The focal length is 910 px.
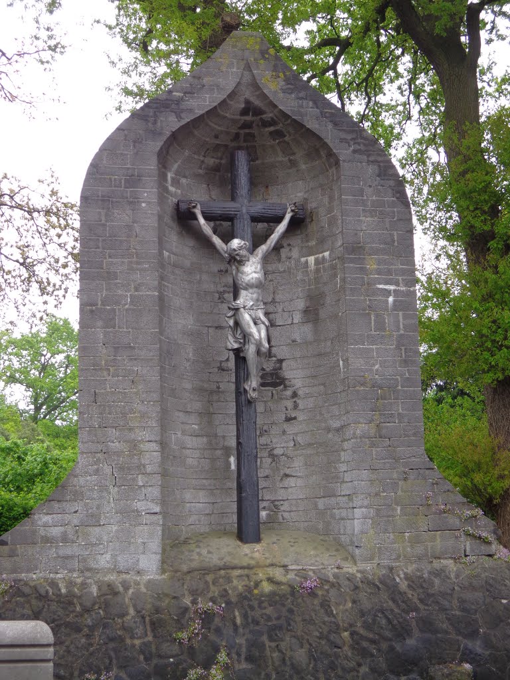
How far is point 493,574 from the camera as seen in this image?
948 cm

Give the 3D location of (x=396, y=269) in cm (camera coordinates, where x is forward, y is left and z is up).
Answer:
(1033, -160, 79)

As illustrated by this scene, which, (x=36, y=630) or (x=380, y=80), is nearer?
(x=36, y=630)

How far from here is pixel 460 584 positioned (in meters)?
9.40

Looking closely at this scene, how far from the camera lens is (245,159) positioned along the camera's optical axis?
36.3 feet

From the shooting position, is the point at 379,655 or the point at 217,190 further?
the point at 217,190

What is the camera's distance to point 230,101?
10.9 m

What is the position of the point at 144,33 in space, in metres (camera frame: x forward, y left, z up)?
(15.90, 1.93, 5.34)

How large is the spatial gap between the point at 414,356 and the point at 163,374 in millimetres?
2786

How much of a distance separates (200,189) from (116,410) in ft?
10.6

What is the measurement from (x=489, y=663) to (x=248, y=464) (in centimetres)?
316

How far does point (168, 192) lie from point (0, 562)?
4.60 metres

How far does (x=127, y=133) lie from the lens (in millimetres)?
10336

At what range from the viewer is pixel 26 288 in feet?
50.1

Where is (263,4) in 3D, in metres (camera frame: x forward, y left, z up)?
(14.05, -0.13, 5.16)

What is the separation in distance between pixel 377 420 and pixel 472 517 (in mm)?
1425

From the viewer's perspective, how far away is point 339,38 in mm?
16109

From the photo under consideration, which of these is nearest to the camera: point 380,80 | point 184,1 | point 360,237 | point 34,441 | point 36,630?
point 36,630

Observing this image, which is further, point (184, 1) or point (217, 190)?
point (184, 1)

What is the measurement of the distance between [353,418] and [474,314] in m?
3.57

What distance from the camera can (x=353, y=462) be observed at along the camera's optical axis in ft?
32.0

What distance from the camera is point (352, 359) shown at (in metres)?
9.99

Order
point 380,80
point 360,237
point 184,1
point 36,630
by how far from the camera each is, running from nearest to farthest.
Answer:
point 36,630, point 360,237, point 184,1, point 380,80
